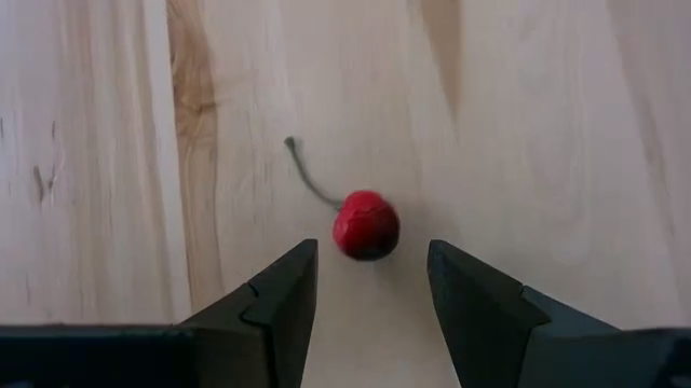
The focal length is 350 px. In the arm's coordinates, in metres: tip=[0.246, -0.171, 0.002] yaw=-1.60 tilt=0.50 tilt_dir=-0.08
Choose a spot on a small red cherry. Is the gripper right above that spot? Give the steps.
Small red cherry: pixel (366, 225)
Spot straight below the gripper: (379, 258)
Gap right in the image ≈ -0.004 m
Gap up in the image ≈ 0.010 m
Image right, in the arm's axes = (cos(yaw), sin(yaw)) = (cos(-1.60), sin(-1.60)) = (-0.029, -1.000)
Image up, in the arm's axes = (-sin(yaw), cos(yaw)) = (1.000, -0.029)
Move = gap right · image right + gap up · image up = -0.004 · (-0.029, -1.000) + 0.010 · (1.000, -0.029) = (0.010, 0.004) m
Goal = tip + move = (0.246, -0.171) + (0.010, 0.004) = (0.256, -0.167) m
Length of the move = √(0.010² + 0.004²) = 0.011 m
Lined up (within 0.02 m)? 0.011 < 0.02, so yes
